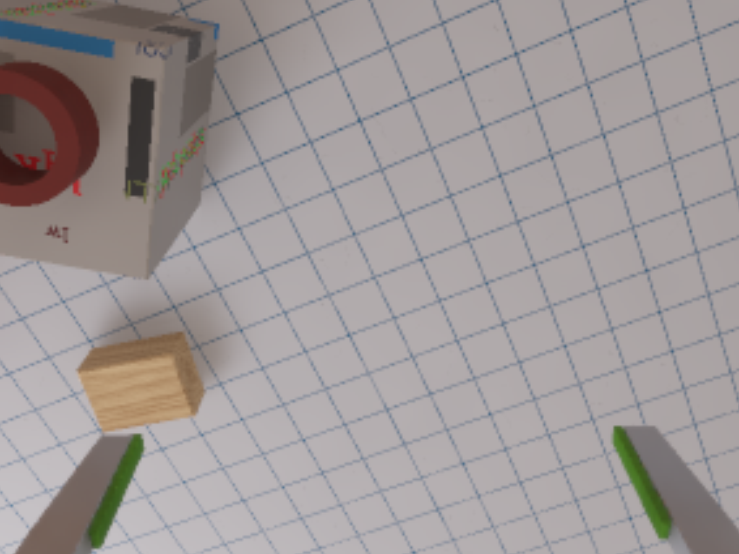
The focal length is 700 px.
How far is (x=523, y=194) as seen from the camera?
359mm

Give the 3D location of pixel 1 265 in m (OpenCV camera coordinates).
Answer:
(-0.199, -0.007, 0.377)

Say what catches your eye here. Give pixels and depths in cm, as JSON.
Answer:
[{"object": "block", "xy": [142, 382], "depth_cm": 37.9}, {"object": "box", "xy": [113, 74], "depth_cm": 24.2}]

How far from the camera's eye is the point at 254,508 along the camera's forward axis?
449mm

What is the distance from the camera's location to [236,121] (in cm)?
34.3

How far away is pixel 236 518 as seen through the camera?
45.2 centimetres

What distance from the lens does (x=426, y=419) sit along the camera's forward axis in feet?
1.38

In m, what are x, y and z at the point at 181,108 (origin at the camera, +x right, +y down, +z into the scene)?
(-0.076, -0.069, 0.279)

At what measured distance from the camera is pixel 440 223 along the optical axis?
0.37 meters

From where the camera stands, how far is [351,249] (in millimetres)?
372

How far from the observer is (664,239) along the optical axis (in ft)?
1.21
